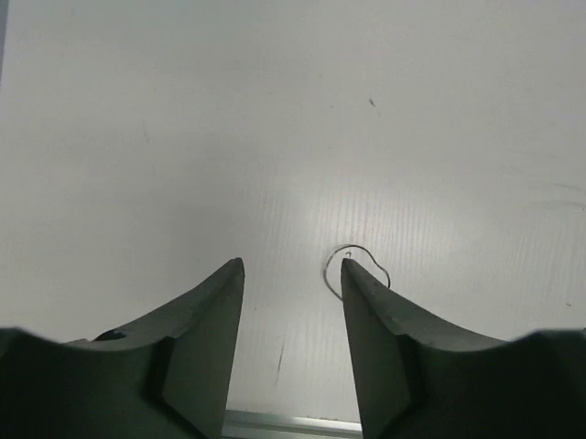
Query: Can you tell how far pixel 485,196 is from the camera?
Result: Close to 29.6 centimeters.
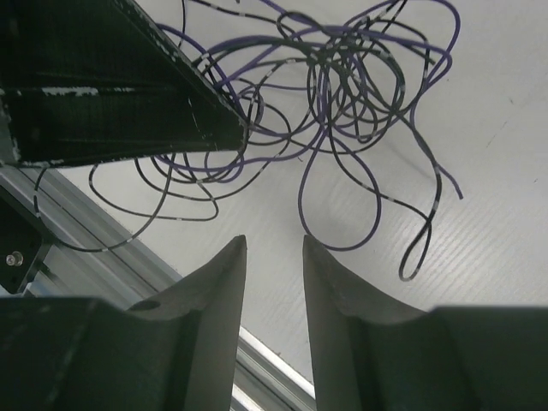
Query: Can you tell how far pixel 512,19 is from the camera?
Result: Close to 20.6 centimeters.
